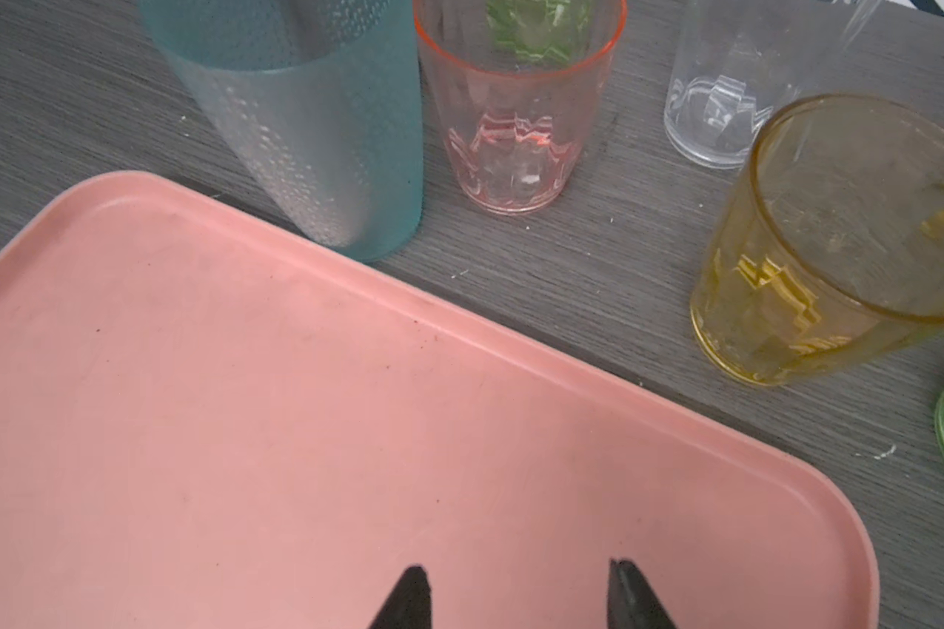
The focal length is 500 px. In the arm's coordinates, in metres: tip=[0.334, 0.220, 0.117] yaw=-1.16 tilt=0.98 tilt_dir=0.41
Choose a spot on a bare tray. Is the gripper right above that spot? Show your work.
Bare tray: at (229, 428)
Spot straight below the gripper: (518, 588)
Gap right in the image ≈ -0.119 m
Gap up in the image ≈ 0.055 m
Image right, in the arm's axes = (cos(yaw), sin(yaw)) = (cos(-1.16), sin(-1.16)) = (0.399, -0.917)
Image up, in the arm's axes = (-sin(yaw), cos(yaw)) = (0.917, 0.399)
Move = gap right * image right + gap up * image up = -0.119 * (0.399, -0.917) + 0.055 * (0.917, 0.399) = (0.003, 0.131) m
Goal = tip + move = (0.334, 0.220) + (0.003, 0.131) = (0.337, 0.351) m
Length of the move = sqrt(0.003^2 + 0.131^2) = 0.131 m
Lined up (within 0.02 m)? 0.131 >= 0.02, so no
